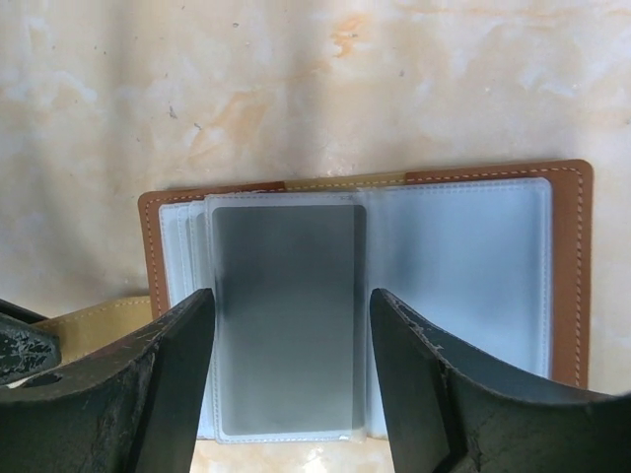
Estimate the camera's range to the brown card holder at x=467, y=266. Use a full sentence. Answer: The z-distance from the camera to the brown card holder at x=467, y=266 is 15.2 centimetres.
Find the real distance, not the image one, between the brown card holder at x=467, y=266 and the marbled table at x=438, y=89. Use a full sentence. Answer: A string stretched from the brown card holder at x=467, y=266 to the marbled table at x=438, y=89 would measure 6.3 centimetres.
Estimate the true distance between the grey card at x=288, y=296 and the point at x=351, y=254. Use a full sentence. Answer: The direct distance between the grey card at x=288, y=296 and the point at x=351, y=254 works out to 2.7 centimetres.
How far away from the viewer does the grey card at x=288, y=296 sit? Tell me briefly. Answer: The grey card at x=288, y=296 sits 15.5 centimetres from the camera.
The point at x=351, y=254 is less than 11 centimetres from camera, true? Write 1 for yes and 0 for no. Answer: 0
what depth is the point at x=270, y=438 at
Use a full sentence. Answer: In this image, the depth of the point at x=270, y=438 is roughly 16.7 centimetres.
